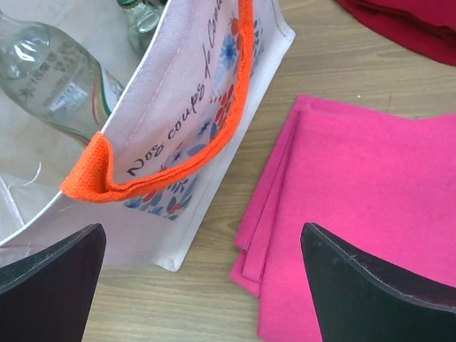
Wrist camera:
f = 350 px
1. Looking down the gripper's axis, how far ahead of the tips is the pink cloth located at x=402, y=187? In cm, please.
14 cm
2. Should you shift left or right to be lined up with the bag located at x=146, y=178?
left
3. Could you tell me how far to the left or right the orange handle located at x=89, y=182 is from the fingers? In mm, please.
62 mm to the left
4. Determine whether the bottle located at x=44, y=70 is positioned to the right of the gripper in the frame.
no
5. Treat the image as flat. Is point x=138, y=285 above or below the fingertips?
below
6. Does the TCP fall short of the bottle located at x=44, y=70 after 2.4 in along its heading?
yes
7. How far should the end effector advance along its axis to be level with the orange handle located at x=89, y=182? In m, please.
0.04 m
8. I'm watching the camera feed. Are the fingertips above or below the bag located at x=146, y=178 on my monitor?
below
